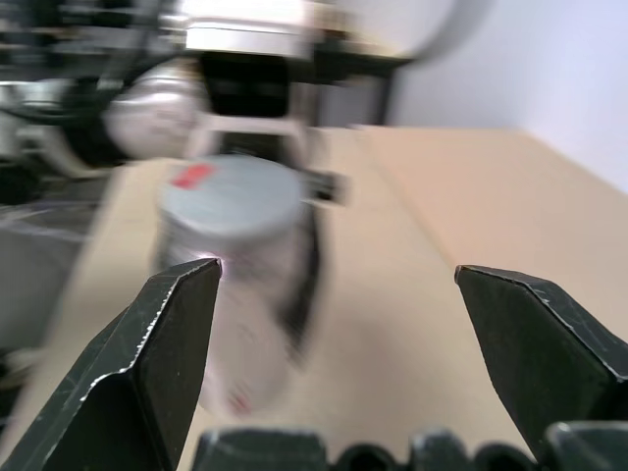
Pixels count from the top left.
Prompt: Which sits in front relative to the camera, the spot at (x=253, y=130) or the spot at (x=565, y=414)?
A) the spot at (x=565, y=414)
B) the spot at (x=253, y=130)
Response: A

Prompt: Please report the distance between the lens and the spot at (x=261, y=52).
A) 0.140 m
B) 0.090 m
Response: A

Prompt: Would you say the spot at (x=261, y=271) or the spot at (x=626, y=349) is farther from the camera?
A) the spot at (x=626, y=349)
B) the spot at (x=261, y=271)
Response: B

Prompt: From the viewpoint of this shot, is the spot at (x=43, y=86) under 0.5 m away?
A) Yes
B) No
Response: A

